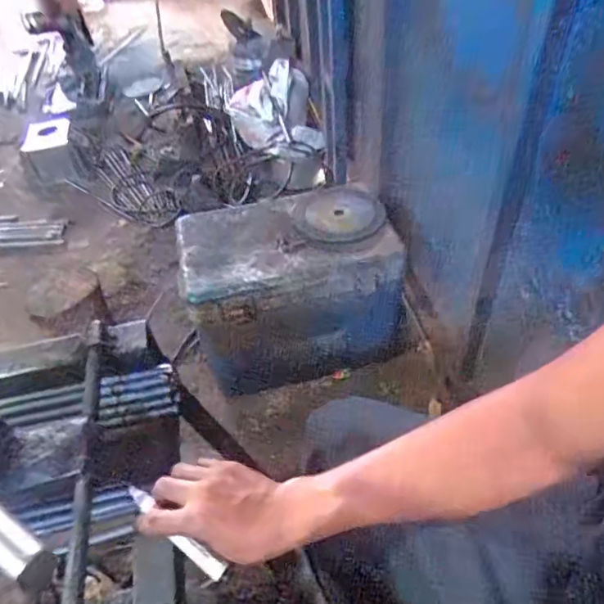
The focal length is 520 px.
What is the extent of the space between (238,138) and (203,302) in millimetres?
1303

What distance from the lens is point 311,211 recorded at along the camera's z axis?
4.044ft

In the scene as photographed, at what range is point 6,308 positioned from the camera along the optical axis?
166.5 cm

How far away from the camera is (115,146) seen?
7.485ft

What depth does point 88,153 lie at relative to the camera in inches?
86.66

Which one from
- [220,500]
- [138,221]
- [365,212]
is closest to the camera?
[220,500]

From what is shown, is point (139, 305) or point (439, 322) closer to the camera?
point (439, 322)

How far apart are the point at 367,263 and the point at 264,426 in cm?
55.5

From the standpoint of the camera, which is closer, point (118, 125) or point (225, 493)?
point (225, 493)

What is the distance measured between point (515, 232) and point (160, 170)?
5.288 ft

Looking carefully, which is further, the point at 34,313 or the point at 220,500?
the point at 34,313

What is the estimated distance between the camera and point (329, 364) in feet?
4.403

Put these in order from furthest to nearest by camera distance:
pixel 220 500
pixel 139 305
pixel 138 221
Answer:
pixel 138 221 → pixel 139 305 → pixel 220 500

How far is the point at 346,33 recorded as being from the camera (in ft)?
3.890

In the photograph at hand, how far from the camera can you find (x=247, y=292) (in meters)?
1.089

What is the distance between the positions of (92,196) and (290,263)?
1211mm

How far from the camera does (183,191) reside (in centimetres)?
191.6

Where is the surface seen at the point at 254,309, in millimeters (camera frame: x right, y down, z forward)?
(-104, 17, 1134)

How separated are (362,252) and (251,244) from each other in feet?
0.811

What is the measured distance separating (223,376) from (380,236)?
1.890ft

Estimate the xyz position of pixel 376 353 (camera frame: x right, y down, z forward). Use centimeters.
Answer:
(18.8, 13.0, 131.9)

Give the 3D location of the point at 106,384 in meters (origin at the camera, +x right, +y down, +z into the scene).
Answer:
(-0.210, 0.089, 0.561)

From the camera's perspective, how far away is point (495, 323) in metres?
1.104
